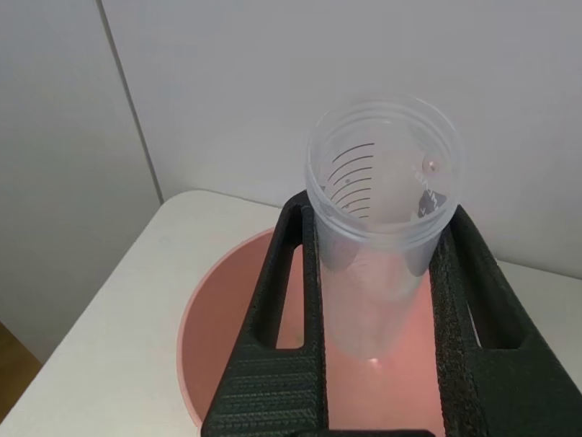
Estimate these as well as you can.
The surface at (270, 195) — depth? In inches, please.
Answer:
About 15.3 inches.
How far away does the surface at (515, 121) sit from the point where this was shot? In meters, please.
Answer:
About 0.267 meters.
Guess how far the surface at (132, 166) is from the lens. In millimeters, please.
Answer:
About 405 millimeters.
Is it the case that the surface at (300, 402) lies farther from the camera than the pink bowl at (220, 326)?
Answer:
Nope.
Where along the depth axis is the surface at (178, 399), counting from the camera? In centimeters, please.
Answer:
About 29.6 centimeters.
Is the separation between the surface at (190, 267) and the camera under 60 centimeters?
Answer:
Yep.
